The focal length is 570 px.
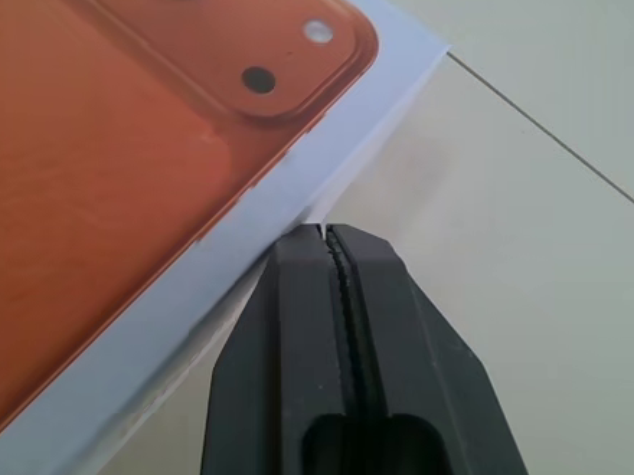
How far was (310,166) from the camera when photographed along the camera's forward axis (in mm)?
99

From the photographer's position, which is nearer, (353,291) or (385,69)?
(353,291)

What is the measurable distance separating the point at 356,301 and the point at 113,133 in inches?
1.97

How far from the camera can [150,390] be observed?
0.077m

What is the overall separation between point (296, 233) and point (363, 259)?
0.68 inches

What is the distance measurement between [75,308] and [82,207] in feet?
0.052

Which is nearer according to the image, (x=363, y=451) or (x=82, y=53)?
(x=363, y=451)

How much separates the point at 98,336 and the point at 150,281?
11mm

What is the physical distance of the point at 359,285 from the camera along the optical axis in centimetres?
7.5

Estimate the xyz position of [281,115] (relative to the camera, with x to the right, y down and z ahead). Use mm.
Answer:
(-7, -22, 102)

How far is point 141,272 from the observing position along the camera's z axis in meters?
0.083

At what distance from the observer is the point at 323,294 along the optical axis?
0.073 m

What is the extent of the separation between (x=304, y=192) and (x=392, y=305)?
32mm

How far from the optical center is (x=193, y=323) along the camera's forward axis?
0.270 feet

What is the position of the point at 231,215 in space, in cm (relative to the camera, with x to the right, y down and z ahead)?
(-1.4, -0.4, 9.1)

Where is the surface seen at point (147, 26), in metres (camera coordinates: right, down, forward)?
(-0.032, -0.040, 0.103)

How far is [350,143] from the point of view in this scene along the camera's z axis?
104mm

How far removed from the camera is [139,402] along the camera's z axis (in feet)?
0.249

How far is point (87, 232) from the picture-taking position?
0.083 meters

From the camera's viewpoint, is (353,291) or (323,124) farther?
(323,124)

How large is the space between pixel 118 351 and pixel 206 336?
0.046 feet
